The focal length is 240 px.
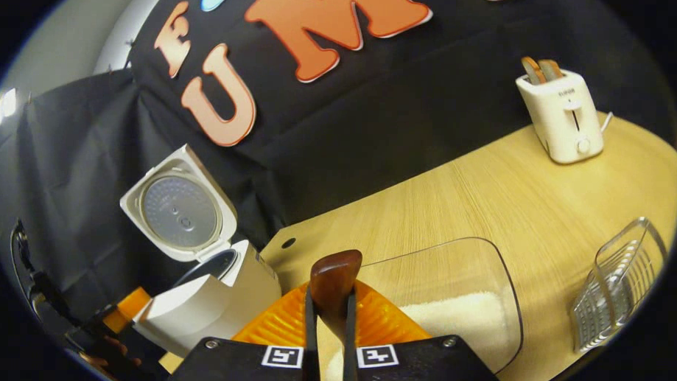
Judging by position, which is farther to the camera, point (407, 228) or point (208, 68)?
point (208, 68)

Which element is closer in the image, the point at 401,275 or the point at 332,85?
the point at 401,275

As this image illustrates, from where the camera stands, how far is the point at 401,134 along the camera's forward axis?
1.921 feet

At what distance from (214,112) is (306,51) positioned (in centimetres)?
42.1

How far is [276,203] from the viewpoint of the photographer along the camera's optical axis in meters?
0.901

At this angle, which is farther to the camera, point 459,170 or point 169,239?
point 459,170

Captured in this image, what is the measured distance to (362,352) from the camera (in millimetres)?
69

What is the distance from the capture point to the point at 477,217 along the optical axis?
38.9cm

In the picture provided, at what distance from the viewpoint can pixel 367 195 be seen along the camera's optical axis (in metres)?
0.747

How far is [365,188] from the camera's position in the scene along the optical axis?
0.723 meters

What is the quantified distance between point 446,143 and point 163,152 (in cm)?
116.2

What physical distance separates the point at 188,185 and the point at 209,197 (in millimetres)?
57

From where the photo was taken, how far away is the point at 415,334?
83 mm

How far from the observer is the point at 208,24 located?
51.1cm

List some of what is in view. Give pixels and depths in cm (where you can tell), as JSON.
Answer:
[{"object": "wire chopstick holder", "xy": [617, 282]}, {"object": "white toaster", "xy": [560, 116]}, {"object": "rice cooker", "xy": [208, 293], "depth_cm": 24.8}, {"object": "wooden spoon", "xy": [334, 278], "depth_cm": 11.2}, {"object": "wooden table", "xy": [481, 197], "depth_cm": 42.7}, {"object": "container", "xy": [488, 278]}]

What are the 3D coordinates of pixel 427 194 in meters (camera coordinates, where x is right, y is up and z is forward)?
(0.222, -0.012, 0.561)

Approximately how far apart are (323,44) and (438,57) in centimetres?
28.0

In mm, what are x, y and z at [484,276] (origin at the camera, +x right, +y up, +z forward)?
(197, -133, 256)
